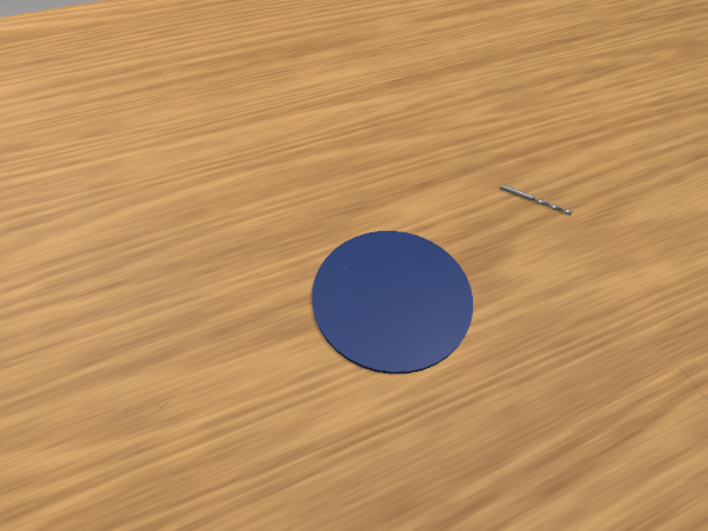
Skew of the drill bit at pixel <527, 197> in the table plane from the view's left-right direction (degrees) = 29
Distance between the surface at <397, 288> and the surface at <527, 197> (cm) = 13
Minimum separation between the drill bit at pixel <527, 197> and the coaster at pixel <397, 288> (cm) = 8
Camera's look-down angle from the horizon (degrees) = 56
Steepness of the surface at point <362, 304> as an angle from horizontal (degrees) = 0
